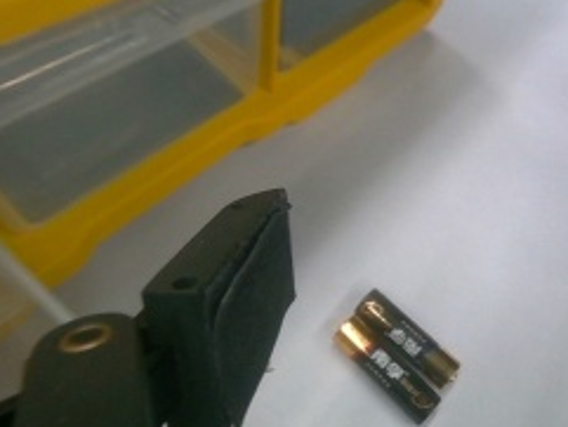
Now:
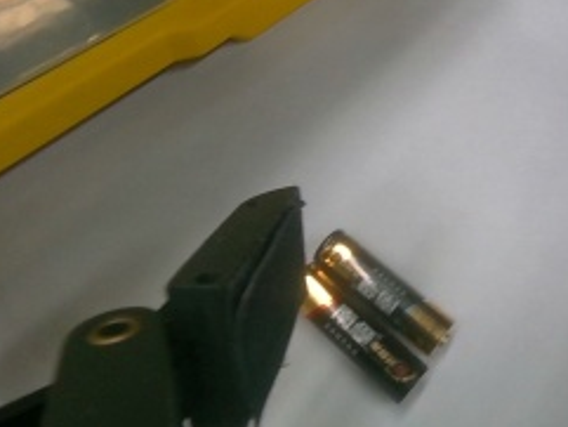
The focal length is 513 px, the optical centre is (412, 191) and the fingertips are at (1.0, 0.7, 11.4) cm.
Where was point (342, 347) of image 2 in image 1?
[379, 381]
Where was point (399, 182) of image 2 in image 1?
[418, 249]
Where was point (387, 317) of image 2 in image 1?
[412, 359]
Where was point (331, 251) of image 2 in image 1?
[369, 305]
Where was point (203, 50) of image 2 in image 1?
[265, 135]
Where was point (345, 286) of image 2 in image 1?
[380, 334]
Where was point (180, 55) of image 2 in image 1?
[248, 140]
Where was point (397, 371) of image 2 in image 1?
[420, 400]
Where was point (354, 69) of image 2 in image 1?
[381, 151]
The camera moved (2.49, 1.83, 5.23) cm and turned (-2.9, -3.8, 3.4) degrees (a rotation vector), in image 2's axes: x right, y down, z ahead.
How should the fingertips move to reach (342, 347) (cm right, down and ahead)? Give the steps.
Same point in image 1: (379, 381)
Lens distortion: small
With the camera's turn undone = (379, 381) rotated by (2.9, 3.8, -3.4) degrees = (424, 352)
Shift in x = 424 - 342 = 82 px
Pixels from centre = 424 - 412 = 12 px
Depth = (focal length * move right - pixels from centre * move ahead) / shift = (513 * 2.49 - 12 * 5.23) / 82 = (1277.37 - 62.76) / 82 = 1214.61 / 82 = 14.8 cm
Right of the camera = (x - centre x) * depth / focal length = (342 - 412) * 14.8 / 513 = -2.0 cm
Down from the camera = (y - centre y) * depth / focal length = (347 - 191) * 14.8 / 513 = 4.5 cm
From the fingertips = (right, down, depth) - fingertips = (-2.0, 4.5, 14.8) - (1.0, 0.7, 11.4) = (-3.0, 3.8, 3.4) cm
If I closed now, would that point be between the fingertips? no
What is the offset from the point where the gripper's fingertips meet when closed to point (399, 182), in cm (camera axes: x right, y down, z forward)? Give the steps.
Same point in image 1: (418, 249)
Lens distortion: small
With the camera's turn undone = (418, 249) rotated by (2.9, 3.8, -3.4) degrees = (455, 222)
Shift in x = 455 - 399 = 56 px
Pixels from centre = 455 - 412 = 43 px
Depth = (focal length * move right - pixels from centre * move ahead) / shift = (513 * 2.49 - 43 * 5.23) / 56 = (1277.37 - 224.89) / 56 = 1052.48 / 56 = 18.8 cm
Right of the camera = (x - centre x) * depth / focal length = (399 - 412) * 18.8 / 513 = -0.5 cm
Down from the camera = (y - centre y) * depth / focal length = (182 - 191) * 18.8 / 513 = -0.3 cm
From the fingertips = (right, down, depth) - fingertips = (-0.5, -0.3, 18.8) - (1.0, 0.7, 11.4) = (-1.5, -1.0, 7.4) cm
If I closed now, would that point be between the fingertips? no
